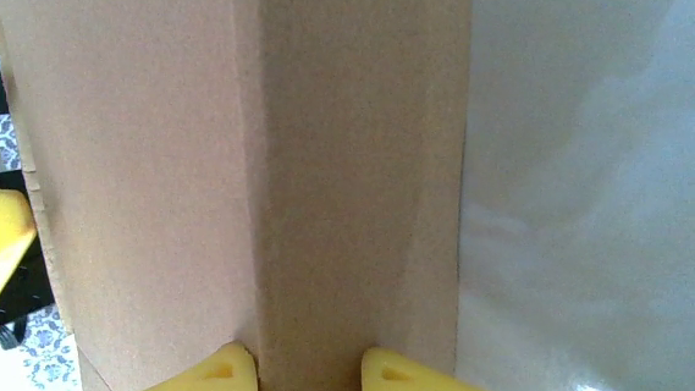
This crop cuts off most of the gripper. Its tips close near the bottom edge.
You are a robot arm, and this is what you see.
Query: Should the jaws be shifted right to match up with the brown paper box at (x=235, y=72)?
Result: No
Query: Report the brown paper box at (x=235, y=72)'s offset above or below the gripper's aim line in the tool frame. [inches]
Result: 2.3 inches up
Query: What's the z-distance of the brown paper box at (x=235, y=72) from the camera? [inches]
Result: ~2.6 inches
